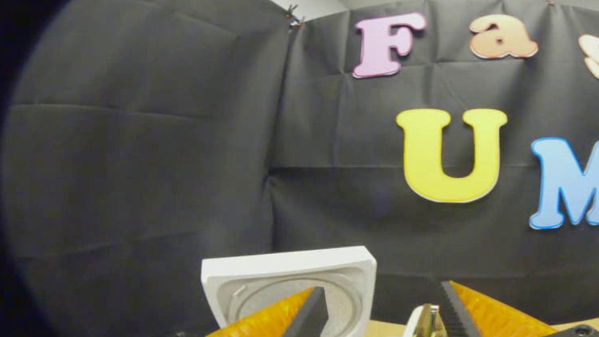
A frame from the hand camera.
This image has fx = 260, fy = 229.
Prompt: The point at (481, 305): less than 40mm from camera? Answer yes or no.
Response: No.

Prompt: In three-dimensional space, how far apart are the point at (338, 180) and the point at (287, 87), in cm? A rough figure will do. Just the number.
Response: 56

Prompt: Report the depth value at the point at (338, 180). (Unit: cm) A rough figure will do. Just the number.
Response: 92

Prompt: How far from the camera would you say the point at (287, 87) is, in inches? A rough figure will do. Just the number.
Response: 45

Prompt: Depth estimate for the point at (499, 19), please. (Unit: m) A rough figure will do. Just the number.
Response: 0.62

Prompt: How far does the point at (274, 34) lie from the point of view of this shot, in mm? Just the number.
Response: 1122

